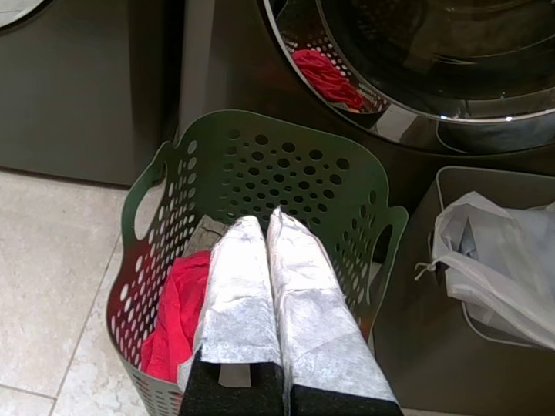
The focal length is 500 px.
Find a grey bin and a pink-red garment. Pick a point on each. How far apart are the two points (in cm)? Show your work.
Grey bin: at (456, 373), depth ≈ 63.3 cm
Pink-red garment: at (316, 66), depth ≈ 61.8 cm
Offset across the image ≈ 42.8 cm
Depth offset = 63.3 − 61.8 = 1.5 cm
Distance = √(offset across the image² + depth offset²) = √(42.8² + 1.5²) = 42.8 cm
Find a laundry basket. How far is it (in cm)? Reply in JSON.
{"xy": [250, 162], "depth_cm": 72.3}
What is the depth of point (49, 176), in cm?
94.9
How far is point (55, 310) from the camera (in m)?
0.803
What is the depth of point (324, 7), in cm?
55.0
